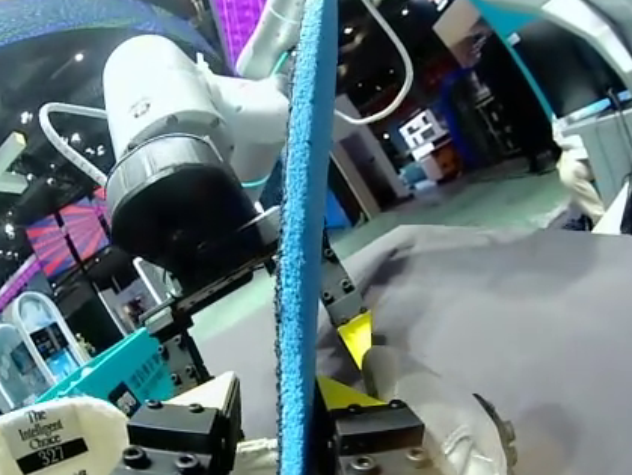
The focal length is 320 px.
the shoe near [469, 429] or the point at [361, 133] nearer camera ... the shoe near [469, 429]
